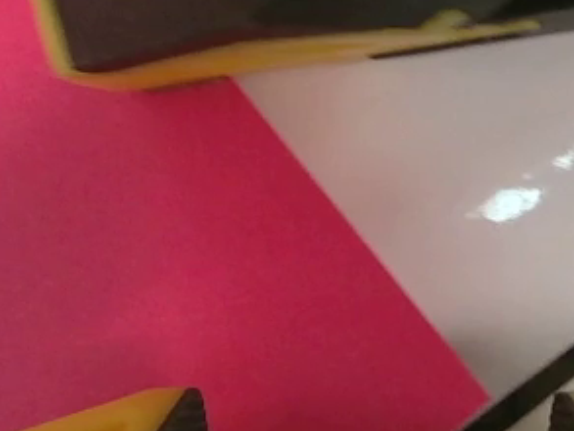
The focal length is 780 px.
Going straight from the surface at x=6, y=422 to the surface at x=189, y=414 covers 4.5 cm.
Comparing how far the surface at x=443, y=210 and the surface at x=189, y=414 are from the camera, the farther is the surface at x=443, y=210.
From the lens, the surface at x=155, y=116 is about 12.5 cm away.
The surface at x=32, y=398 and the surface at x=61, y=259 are 2.1 cm apart.
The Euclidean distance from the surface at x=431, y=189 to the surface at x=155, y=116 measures 4.5 cm.
